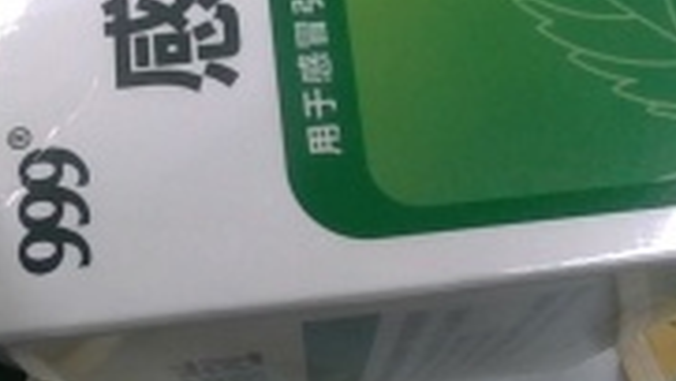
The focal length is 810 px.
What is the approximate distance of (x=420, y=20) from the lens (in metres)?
0.086

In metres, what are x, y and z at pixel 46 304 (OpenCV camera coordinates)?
(-0.027, 0.011, 0.076)

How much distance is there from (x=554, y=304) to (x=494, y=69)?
2.6 centimetres

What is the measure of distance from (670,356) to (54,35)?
0.177 meters

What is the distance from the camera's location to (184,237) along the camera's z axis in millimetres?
78

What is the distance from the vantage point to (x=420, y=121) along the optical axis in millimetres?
82

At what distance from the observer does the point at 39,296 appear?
76 millimetres

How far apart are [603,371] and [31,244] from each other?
6.46 inches

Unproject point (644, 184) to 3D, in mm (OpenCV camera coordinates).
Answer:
(30, -1, 80)

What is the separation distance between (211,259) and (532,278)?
0.101 ft

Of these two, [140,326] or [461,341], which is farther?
[461,341]

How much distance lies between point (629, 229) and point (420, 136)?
2.2cm

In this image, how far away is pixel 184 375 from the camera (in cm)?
9.5

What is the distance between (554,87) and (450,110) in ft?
0.037

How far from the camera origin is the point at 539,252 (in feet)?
0.255

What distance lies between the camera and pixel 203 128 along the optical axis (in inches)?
3.22

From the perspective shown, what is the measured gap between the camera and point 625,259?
78 mm

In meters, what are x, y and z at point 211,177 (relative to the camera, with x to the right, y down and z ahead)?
(-0.013, -0.001, 0.080)

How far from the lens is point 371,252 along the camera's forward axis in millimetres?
78
